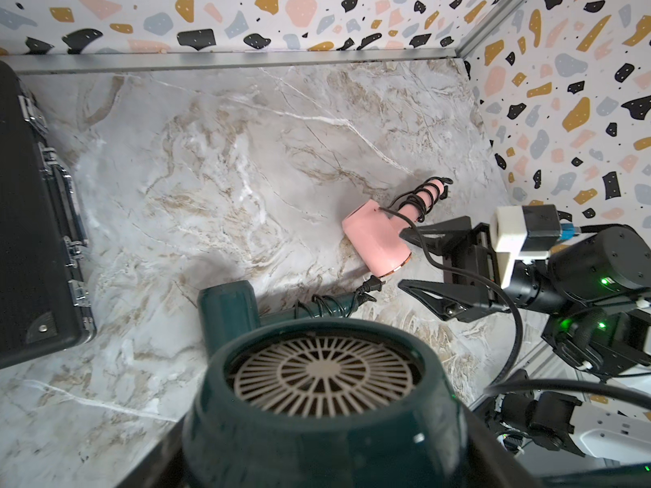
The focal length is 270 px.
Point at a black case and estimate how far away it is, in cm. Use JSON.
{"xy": [15, 306], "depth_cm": 26.9}
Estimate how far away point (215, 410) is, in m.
0.065
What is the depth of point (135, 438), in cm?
34.2
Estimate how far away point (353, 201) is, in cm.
51.2
